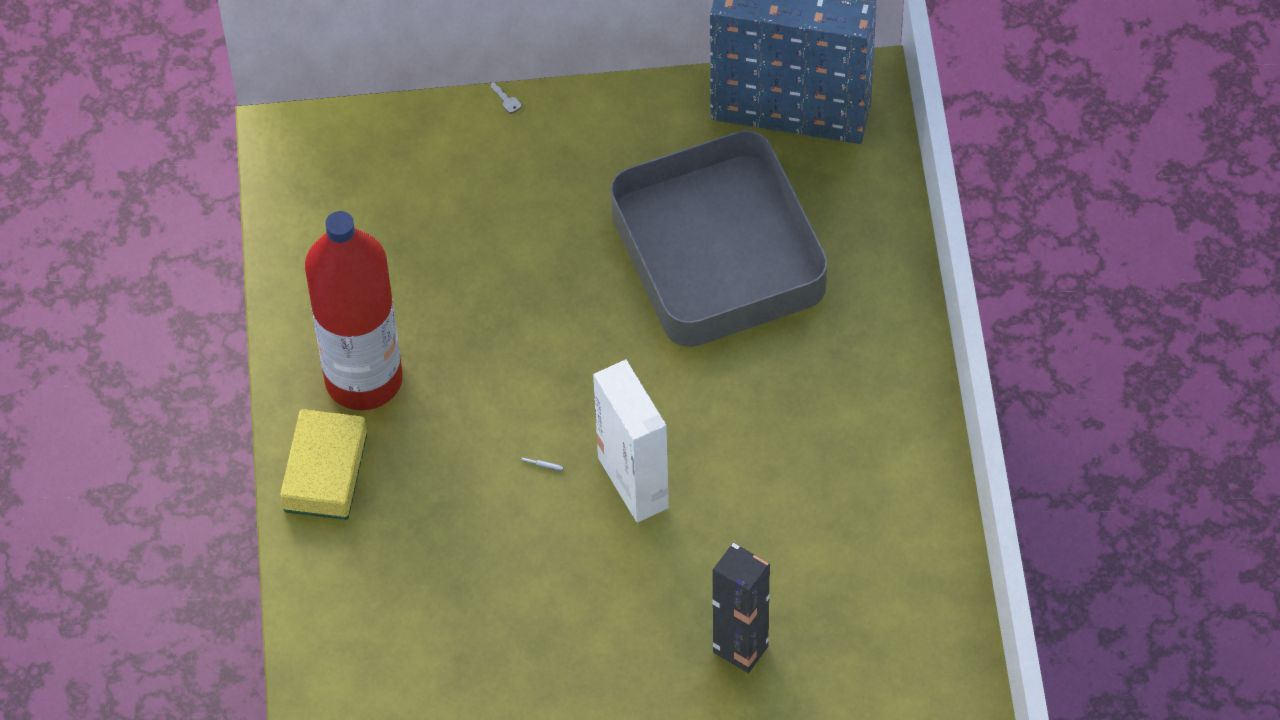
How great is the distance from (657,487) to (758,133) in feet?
1.590

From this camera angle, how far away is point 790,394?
4273 millimetres

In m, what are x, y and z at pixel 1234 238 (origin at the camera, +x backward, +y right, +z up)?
(-5.299, 0.822, 0.168)

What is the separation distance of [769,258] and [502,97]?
0.385 m

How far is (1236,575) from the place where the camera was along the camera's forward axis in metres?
5.022

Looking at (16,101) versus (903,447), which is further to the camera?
(16,101)

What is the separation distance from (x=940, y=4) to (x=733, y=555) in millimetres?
1754

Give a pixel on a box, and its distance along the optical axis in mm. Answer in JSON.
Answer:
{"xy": [741, 607], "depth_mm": 3974}

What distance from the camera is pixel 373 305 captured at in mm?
4107

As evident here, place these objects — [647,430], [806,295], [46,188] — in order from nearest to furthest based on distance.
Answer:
1. [647,430]
2. [806,295]
3. [46,188]

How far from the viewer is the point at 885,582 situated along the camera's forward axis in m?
4.146

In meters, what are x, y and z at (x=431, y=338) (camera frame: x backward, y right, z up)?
(-4.322, -0.235, 0.024)

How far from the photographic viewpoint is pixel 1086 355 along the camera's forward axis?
5.204 meters

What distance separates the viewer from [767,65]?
435.6cm

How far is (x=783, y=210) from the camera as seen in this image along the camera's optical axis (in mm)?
4400

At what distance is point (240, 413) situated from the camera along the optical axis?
5183 mm

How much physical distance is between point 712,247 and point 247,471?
3.322 feet

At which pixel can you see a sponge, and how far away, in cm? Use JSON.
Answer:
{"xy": [324, 464], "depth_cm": 419.4}
